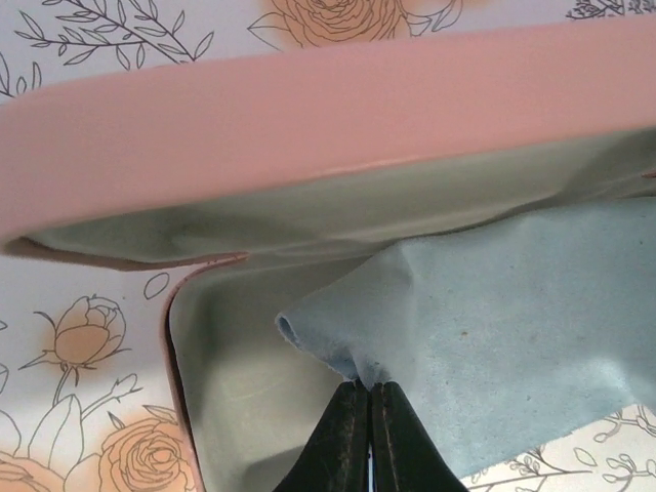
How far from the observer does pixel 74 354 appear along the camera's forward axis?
12.0 cm

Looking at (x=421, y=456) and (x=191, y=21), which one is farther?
(x=191, y=21)

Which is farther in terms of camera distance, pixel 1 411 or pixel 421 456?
pixel 1 411

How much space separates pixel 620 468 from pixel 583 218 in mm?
101

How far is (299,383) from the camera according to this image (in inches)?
5.08

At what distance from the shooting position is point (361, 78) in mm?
46

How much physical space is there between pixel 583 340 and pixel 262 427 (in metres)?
0.096

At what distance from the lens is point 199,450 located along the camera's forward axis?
0.389 feet

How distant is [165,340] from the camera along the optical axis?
4.31 inches

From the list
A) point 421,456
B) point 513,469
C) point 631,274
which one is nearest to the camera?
point 421,456

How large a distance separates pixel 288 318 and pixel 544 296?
2.86 inches

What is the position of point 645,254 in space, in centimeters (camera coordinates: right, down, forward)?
(8.3, 0.2, 11.0)

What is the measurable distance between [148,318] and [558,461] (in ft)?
0.459

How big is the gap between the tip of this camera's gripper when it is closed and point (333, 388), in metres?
0.037

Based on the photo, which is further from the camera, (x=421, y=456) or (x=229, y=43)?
(x=229, y=43)

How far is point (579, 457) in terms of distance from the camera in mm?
147

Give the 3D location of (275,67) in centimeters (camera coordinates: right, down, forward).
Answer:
(-0.5, -1.8, 4.6)

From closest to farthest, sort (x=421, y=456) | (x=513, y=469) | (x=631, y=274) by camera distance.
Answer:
(x=421, y=456) → (x=631, y=274) → (x=513, y=469)

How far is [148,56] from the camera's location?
0.390 ft

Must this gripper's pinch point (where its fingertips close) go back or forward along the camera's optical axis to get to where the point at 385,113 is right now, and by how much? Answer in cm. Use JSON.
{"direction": "back", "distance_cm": 4.9}

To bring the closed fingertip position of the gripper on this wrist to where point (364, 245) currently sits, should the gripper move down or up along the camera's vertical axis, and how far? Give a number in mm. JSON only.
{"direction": "up", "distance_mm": 34}

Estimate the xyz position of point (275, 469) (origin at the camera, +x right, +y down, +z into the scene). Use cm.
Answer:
(-1.5, 6.5, 12.9)

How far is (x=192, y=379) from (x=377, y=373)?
0.047m

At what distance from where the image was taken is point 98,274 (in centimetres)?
12.0

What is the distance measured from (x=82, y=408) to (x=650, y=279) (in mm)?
154

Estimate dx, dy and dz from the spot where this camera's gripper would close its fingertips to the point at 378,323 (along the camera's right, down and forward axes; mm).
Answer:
(4, -14, 18)

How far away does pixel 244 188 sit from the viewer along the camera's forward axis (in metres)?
0.044
